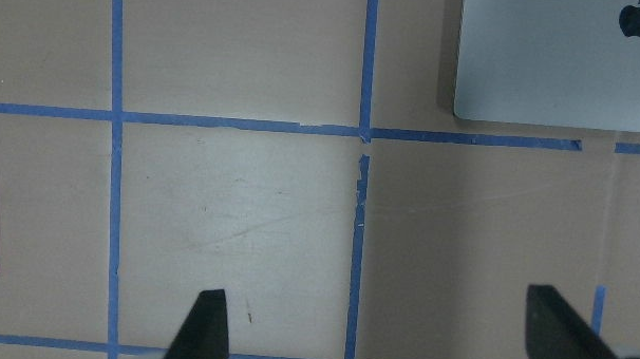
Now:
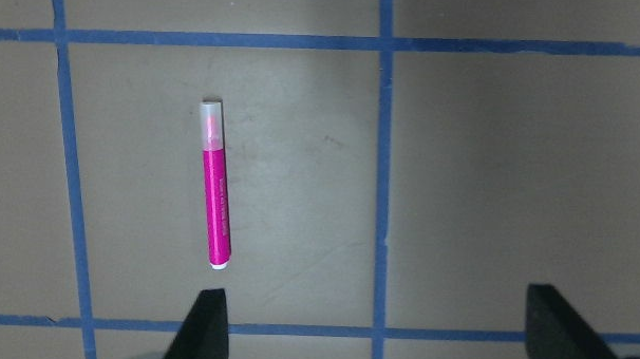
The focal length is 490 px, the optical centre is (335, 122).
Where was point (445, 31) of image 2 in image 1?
[161, 108]
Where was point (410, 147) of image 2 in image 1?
[136, 197]
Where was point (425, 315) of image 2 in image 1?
[149, 339]
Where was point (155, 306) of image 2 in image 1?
out of view
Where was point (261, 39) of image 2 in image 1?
[21, 106]
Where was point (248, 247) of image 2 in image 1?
[7, 272]
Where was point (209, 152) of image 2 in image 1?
out of view
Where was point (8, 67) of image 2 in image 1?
out of view
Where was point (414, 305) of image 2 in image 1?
[141, 330]
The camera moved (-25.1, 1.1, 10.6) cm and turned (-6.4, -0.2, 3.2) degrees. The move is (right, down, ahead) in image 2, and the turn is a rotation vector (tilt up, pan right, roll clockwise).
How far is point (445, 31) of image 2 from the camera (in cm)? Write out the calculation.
Match in image 1: (161, 108)
Lens distortion: small
With the camera's turn undone = (161, 108) rotated by (6.4, 0.2, -3.2) degrees = (159, 63)
Shift in x = 159 - 445 = -286 px
Pixels from centre = 159 - 335 = -176 px
Depth = (focal length * move right - pixels from centre * move ahead) / shift = (490 * (-25.1) - (-176) * 10.6) / (-286) = (-12299 - (-1865.6)) / (-286) = -10433.4 / (-286) = 36.5 cm
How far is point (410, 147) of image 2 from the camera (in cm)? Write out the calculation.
Match in image 1: (136, 197)
Lens distortion: small
With the camera's turn undone = (136, 197) rotated by (6.4, 0.2, -3.2) degrees = (143, 152)
Shift in x = 143 - 410 = -267 px
Pixels from centre = 143 - 335 = -192 px
Depth = (focal length * move right - pixels from centre * move ahead) / shift = (490 * (-25.1) - (-192) * 10.6) / (-267) = (-12299 - (-2035.2)) / (-267) = -10263.8 / (-267) = 38.4 cm
